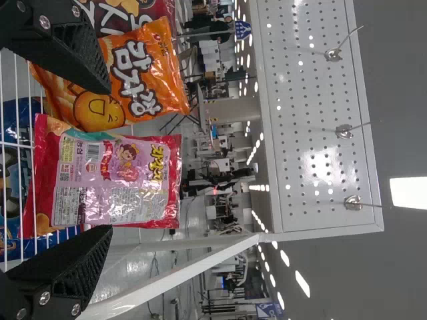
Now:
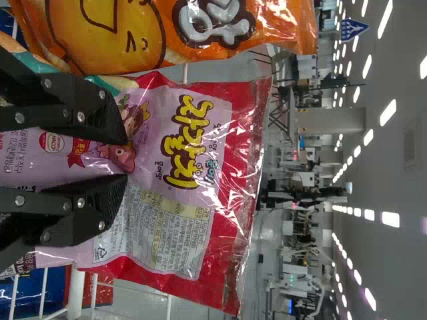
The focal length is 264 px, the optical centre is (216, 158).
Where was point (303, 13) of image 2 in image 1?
[181, 98]
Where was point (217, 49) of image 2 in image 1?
[147, 116]
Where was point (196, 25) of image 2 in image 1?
[138, 109]
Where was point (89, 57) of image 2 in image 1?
[91, 125]
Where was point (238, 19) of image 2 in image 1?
[155, 105]
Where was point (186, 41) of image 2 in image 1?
[134, 116]
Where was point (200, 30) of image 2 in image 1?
[140, 111]
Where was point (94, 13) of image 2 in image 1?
[94, 108]
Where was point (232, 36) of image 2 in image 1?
[153, 111]
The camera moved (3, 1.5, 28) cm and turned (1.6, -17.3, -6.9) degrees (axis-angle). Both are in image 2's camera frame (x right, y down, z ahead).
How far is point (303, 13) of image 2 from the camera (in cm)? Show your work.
In image 1: (181, 98)
Lens distortion: small
Corrected for the turn = (181, 98) rotated by (-1.6, 17.3, 6.9) degrees = (268, 106)
Disparity in y = 106 - 13 = 93 px
Pixels from centre = 106 - 158 = -52 px
Depth = (focal length · move down - pixels from centre · move ahead) / disparity = (264 · 1.5 - (-52) · 28) / 93 = (396 - (-1456)) / 93 = 1852 / 93 = 19.9 cm
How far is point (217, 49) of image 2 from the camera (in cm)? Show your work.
In image 1: (147, 116)
Lens distortion: small
Corrected for the turn = (147, 116) rotated by (-1.6, 17.3, 6.9) degrees = (233, 122)
Disparity in y = 122 - 49 = 73 px
Pixels from centre = 122 - 158 = -36 px
Depth = (focal length · move down - pixels from centre · move ahead) / disparity = (264 · 1.5 - (-36) · 28) / 73 = (396 - (-1008)) / 73 = 1404 / 73 = 19.2 cm
